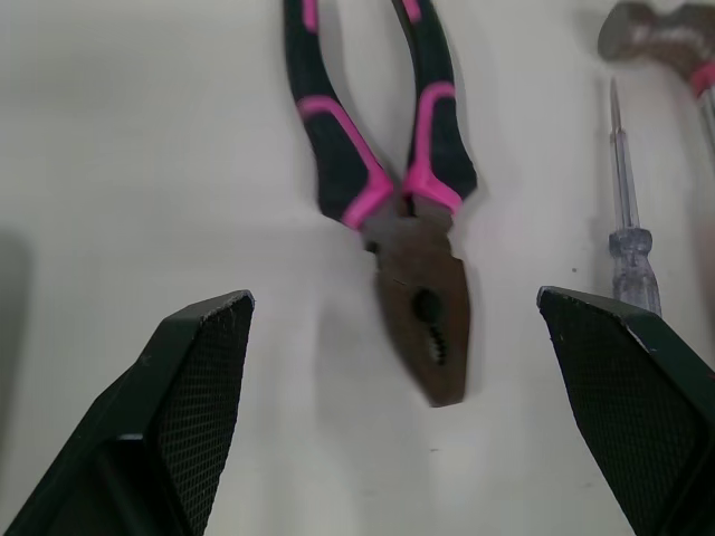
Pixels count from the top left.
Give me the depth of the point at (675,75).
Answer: about 17.0 cm
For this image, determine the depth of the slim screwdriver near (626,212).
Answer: about 14.7 cm
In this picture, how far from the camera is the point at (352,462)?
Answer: about 12.4 cm
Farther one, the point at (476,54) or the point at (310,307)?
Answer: the point at (476,54)
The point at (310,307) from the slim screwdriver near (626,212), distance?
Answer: about 11.1 cm
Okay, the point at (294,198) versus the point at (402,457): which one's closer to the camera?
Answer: the point at (402,457)
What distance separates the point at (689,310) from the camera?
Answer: about 14.2 cm
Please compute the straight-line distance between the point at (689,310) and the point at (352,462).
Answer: about 12.0 cm
